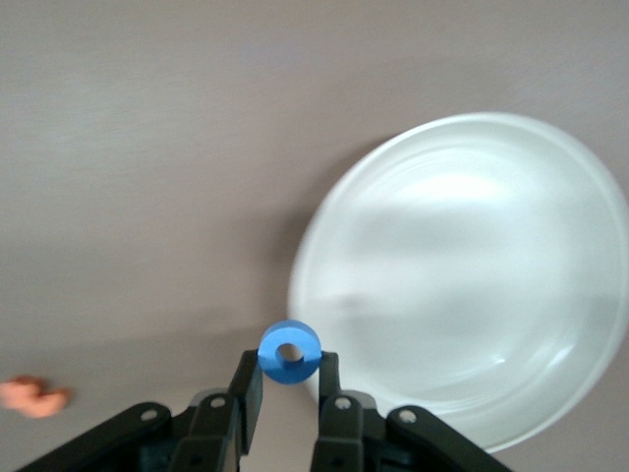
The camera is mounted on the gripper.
Input: Camera-to-spot at pixel (92, 404) range, in centimeters? Roughly is fine. Just the number.
Output: 22
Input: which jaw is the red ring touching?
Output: The ring is blue, not red, and it sits between the tips of both jaws.
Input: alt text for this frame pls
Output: Black gripper holding a small blue ring beside a round white dish.
Input: I need to know which of the spot at pixel (327, 360) and the beige plate located at (530, 178) is farther from the camera.
Output: beige plate located at (530, 178)
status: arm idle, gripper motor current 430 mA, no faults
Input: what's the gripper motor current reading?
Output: 430 mA
Input: Tell me how far into the scene the spot at pixel (50, 447) sits, measured from the camera. (in centimeters) Roughly is fine. Just the number.
Output: 22
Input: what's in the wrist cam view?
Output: A black two-jaw gripper holds a blue ring next to a shiny white round dish, with a small blurry orange object off to the left on a plain greyish surface.
